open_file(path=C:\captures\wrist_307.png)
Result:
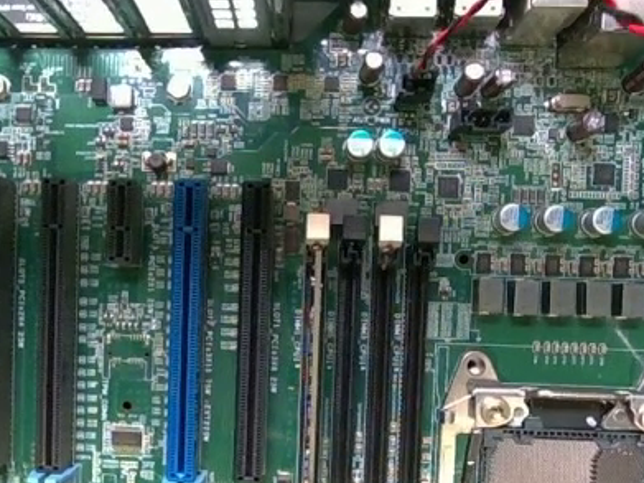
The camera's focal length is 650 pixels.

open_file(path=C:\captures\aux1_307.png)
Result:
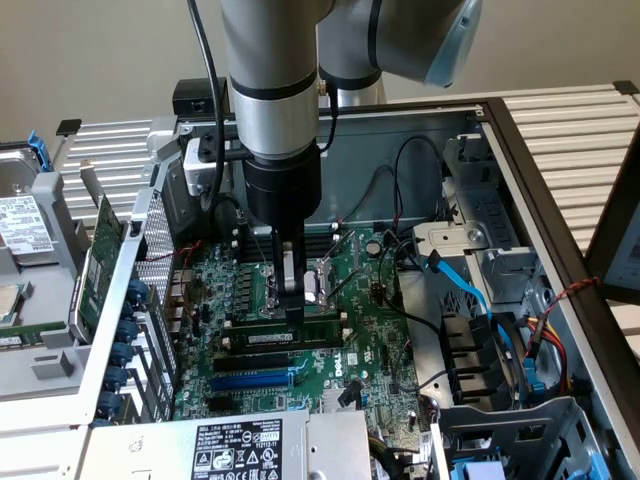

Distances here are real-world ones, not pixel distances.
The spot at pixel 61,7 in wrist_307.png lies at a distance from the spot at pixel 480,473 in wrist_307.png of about 7.2 inches.
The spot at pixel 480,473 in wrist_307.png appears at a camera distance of 7.7 inches.
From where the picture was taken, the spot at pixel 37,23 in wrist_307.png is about 7.5 inches away.
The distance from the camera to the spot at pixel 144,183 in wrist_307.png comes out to 7.9 inches.
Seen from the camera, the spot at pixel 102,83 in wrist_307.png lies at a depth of 8.0 inches.
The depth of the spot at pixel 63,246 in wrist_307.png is 7.7 inches.
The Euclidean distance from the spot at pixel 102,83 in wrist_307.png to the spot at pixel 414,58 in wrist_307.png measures 3.8 inches.
